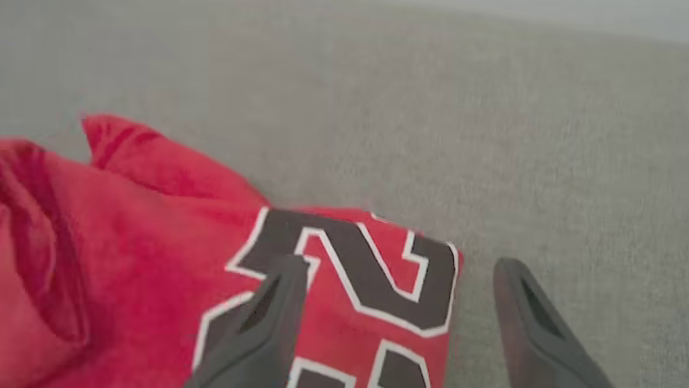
(1) Now find how far the garment at (162, 304) is from point (489, 175). (Unit: meters)
Solution: about 0.164m
(2) Please report the distance between the lens and the garment at (162, 304). (Unit: meters)
Solution: about 0.162m
(3) Camera-to-point (241, 151) range in meters?
Solution: about 0.261m
(4) So which is further, point (528, 157) or point (558, 36)?
Solution: point (558, 36)
(5) is point (489, 175) further away than 0.38m from cam
(Y/N)
Solution: N
(6) For the log: distance between point (558, 36) and point (261, 4) in meters?
Solution: about 0.215m
